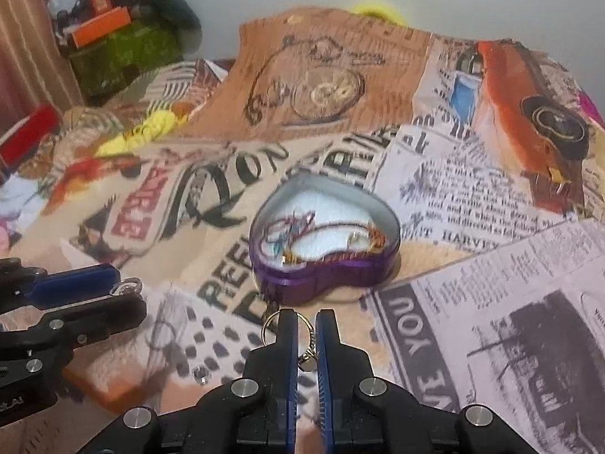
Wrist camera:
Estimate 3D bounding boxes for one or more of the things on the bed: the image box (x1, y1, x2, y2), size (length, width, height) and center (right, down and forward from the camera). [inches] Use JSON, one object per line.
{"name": "purple heart-shaped tin", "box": [250, 172, 400, 306], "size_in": [3.8, 3.7, 1.4], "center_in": [0.5, 0.1, 9.6]}

